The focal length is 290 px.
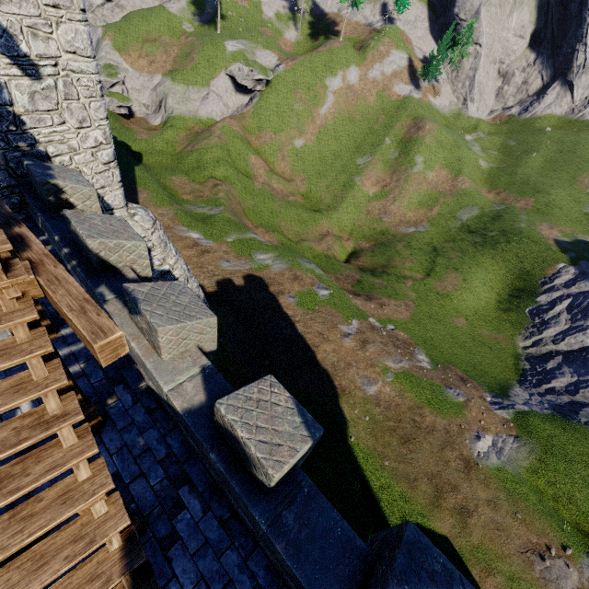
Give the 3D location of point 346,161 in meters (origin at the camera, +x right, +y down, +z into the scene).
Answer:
(8.96, -22.92, 50.75)

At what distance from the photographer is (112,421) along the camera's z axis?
5734 millimetres

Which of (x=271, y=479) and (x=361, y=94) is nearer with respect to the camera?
(x=271, y=479)

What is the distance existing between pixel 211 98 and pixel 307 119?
16.3m

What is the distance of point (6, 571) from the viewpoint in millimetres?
2541

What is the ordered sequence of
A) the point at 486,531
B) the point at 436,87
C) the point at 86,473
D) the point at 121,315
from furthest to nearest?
the point at 436,87 > the point at 486,531 > the point at 121,315 > the point at 86,473

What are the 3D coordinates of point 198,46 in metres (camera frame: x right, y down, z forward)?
(-16.07, -41.45, 49.22)

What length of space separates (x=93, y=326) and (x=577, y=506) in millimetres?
26344

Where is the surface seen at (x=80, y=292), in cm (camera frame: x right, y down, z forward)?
(-235, -3, 324)

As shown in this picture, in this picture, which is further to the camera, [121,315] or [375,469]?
[375,469]

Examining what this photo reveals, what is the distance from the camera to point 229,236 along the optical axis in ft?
99.9

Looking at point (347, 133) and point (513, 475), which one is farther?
point (347, 133)

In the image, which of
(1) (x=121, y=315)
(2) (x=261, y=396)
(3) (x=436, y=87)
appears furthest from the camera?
(3) (x=436, y=87)

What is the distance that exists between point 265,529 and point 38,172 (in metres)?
9.72

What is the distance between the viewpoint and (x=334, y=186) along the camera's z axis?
48594 mm

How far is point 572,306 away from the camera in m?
31.7

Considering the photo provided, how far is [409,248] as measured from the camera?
41125 mm

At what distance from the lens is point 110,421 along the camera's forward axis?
5719 mm

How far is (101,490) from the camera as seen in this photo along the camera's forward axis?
2895 mm

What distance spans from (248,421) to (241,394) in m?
0.49

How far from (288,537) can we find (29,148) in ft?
38.6

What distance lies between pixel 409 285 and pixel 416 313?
4863 mm

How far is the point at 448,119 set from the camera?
193ft
